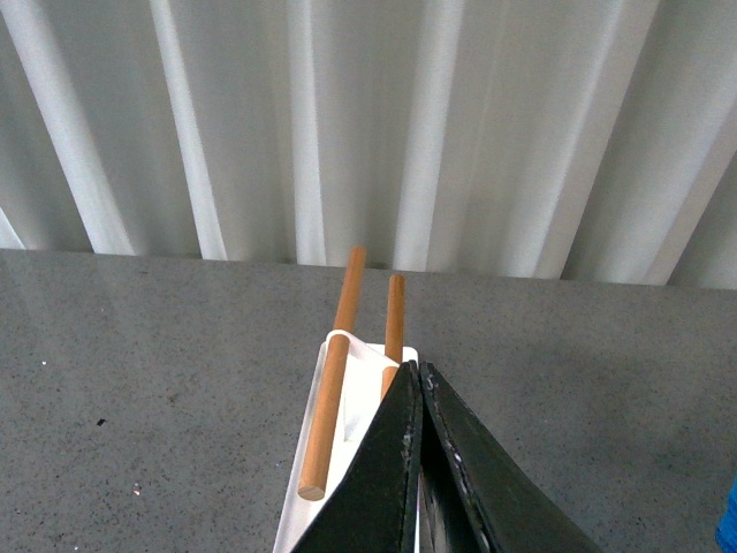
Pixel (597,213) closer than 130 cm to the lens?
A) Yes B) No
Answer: A) Yes
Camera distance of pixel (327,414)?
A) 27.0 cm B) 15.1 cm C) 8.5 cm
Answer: A) 27.0 cm
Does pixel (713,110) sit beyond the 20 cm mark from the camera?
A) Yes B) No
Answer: A) Yes
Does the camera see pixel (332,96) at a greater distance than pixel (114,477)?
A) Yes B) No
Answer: A) Yes
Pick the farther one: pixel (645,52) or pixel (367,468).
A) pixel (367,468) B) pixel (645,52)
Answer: B) pixel (645,52)
